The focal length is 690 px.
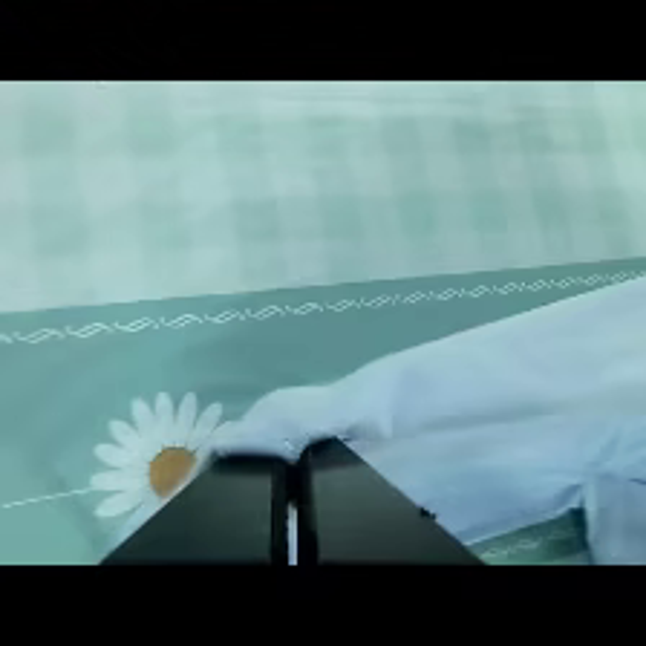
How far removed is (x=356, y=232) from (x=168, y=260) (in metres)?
0.167

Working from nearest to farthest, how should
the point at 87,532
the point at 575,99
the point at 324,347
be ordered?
the point at 87,532 < the point at 324,347 < the point at 575,99

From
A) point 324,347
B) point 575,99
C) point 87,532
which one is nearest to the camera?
point 87,532

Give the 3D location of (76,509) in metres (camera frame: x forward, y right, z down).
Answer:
(0.471, -0.153, 0.119)

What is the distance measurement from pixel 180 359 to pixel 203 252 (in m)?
0.090

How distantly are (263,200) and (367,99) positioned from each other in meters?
0.153

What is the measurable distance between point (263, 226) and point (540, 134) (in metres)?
0.325

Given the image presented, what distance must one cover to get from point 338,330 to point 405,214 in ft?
0.431

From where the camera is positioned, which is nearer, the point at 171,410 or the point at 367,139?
the point at 171,410

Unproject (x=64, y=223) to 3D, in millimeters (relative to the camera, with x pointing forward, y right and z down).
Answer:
(517, -176, -83)

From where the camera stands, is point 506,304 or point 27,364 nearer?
point 27,364

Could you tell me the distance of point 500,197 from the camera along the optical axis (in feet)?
2.191

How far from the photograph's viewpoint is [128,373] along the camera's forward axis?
1.654 ft

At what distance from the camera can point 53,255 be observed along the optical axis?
50.7 cm

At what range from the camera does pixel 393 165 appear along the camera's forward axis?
633 millimetres

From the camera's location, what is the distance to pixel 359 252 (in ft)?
1.968

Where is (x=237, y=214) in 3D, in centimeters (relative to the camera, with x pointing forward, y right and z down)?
(56.8, -5.2, -9.8)

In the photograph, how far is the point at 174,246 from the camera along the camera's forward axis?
54.2 cm

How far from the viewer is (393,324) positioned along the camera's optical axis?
59.6cm

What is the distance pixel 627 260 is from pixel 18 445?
23.52 inches

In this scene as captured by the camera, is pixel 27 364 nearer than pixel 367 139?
Yes

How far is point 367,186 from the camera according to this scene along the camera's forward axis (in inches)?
24.35

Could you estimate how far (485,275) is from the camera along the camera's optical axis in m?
0.643
